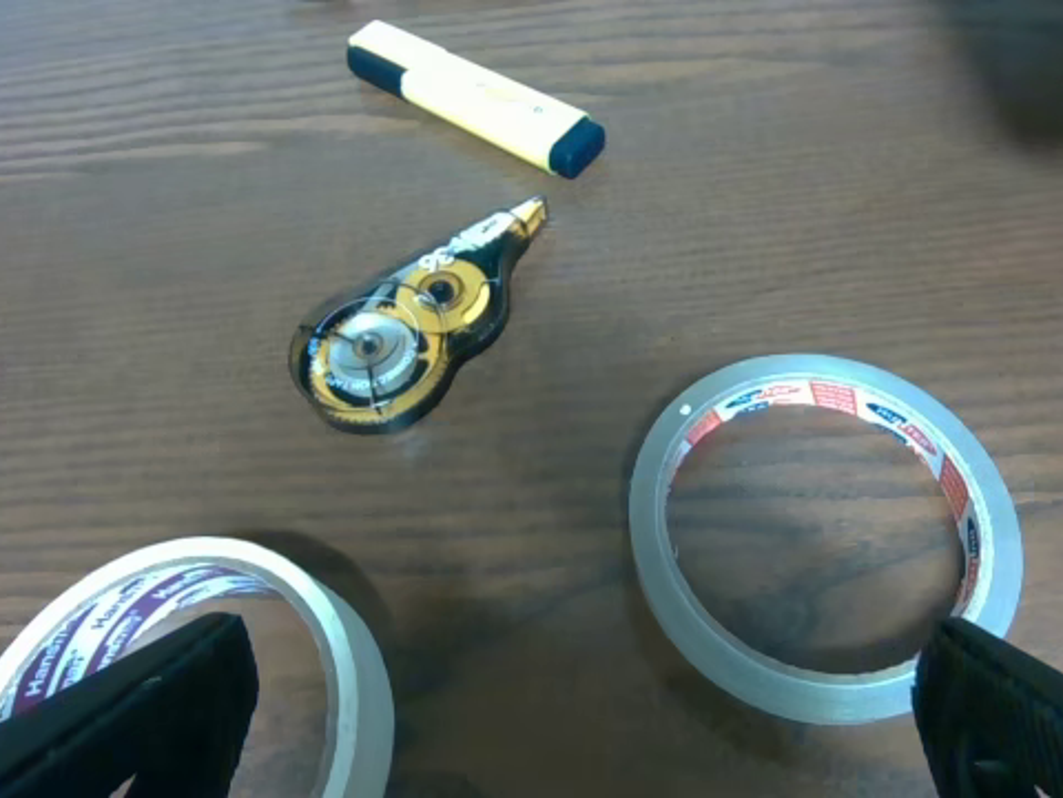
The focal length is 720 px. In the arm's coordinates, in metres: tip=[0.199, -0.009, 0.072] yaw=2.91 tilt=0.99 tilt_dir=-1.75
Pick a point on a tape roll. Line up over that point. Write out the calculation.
Tape roll: at (818, 380)
Spot straight below the gripper: (600, 728)
Error right in the image ~ 0.063 m
Error up in the image ~ 0.088 m
Image right, in the arm's axes = (cos(yaw), sin(yaw)) = (cos(2.91), sin(2.91)) = (-0.973, 0.230)
Image up, in the arm's axes = (-sin(yaw), cos(yaw)) = (-0.230, -0.973)
Move = error right * image right + error up * image up = 0.063 * (-0.973, 0.230) + 0.088 * (-0.230, -0.973) = (-0.082, -0.071) m
Goal = tip + move = (0.199, -0.009) + (-0.082, -0.071) = (0.117, -0.080) m
Distance to move = sqrt((-0.082)**2 + (-0.071)**2) = 0.108 m
Lined up before moving (within 0.02 m)? 0.108 >= 0.02, so no
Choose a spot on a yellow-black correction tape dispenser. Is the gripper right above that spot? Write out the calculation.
Yellow-black correction tape dispenser: at (384, 342)
Spot straight below the gripper: (600, 728)
Error right in the image ~ -0.063 m
Error up in the image ~ 0.105 m
Image right, in the arm's axes = (cos(yaw), sin(yaw)) = (cos(2.91), sin(2.91)) = (-0.973, 0.230)
Image up, in the arm's axes = (-sin(yaw), cos(yaw)) = (-0.230, -0.973)
Move = error right * image right + error up * image up = -0.063 * (-0.973, 0.230) + 0.105 * (-0.230, -0.973) = (0.037, -0.117) m
Goal = tip + move = (0.199, -0.009) + (0.037, -0.117) = (0.236, -0.126) m
Distance to move = sqrt(0.037**2 + (-0.117)**2) = 0.123 m
Lined up (within 0.02 m)? 0.123 >= 0.02, so no
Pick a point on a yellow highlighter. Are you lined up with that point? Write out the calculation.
Yellow highlighter: at (512, 114)
Spot straight below the gripper: (600, 728)
Error right in the image ~ -0.028 m
Error up in the image ~ 0.202 m
Image right, in the arm's axes = (cos(yaw), sin(yaw)) = (cos(2.91), sin(2.91)) = (-0.973, 0.230)
Image up, in the arm's axes = (-sin(yaw), cos(yaw)) = (-0.230, -0.973)
Move = error right * image right + error up * image up = -0.028 * (-0.973, 0.230) + 0.202 * (-0.230, -0.973) = (-0.019, -0.203) m
Goal = tip + move = (0.199, -0.009) + (-0.019, -0.203) = (0.180, -0.212) m
Distance to move = sqrt((-0.019)**2 + (-0.203)**2) = 0.204 m
Lined up (within 0.02 m)? 0.204 >= 0.02, so no
